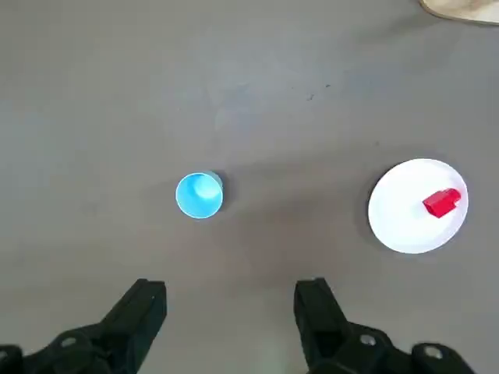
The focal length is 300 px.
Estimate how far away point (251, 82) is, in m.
0.524
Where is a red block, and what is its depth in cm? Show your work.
Pixel: (440, 202)
Edge pixels: (428, 211), (458, 191)
Apparent span = sqrt((458 - 428)**2 + (211 - 191)**2) = 36 px
Physical span ~ 6.3 cm
Depth = focal length * physical span / apparent span = 300 * 6.3 / 36 = 52.5 cm
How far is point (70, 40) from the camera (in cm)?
51.1
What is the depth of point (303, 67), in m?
0.517
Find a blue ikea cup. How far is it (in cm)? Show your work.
Pixel: (199, 190)
Edge pixels: (175, 195), (222, 195)
Apparent span = 222 - 175 = 47 px
Physical span ~ 8.7 cm
Depth = focal length * physical span / apparent span = 300 * 8.7 / 47 = 55.5 cm
